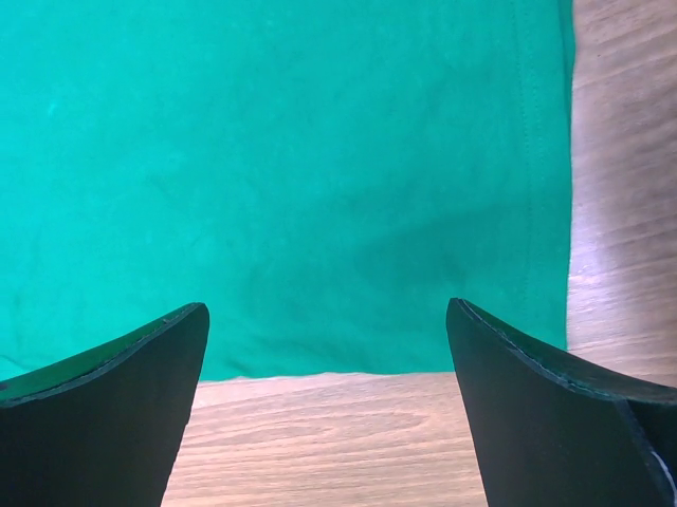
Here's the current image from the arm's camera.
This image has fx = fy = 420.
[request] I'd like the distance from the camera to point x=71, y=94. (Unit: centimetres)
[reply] ~27.5 cm
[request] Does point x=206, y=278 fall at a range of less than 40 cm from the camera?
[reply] Yes
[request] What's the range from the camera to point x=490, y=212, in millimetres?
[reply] ~224 mm
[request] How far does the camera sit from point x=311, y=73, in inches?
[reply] ~9.1 in
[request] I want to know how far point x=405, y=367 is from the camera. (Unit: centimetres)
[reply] ~25.9 cm
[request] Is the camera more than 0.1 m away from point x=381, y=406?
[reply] Yes
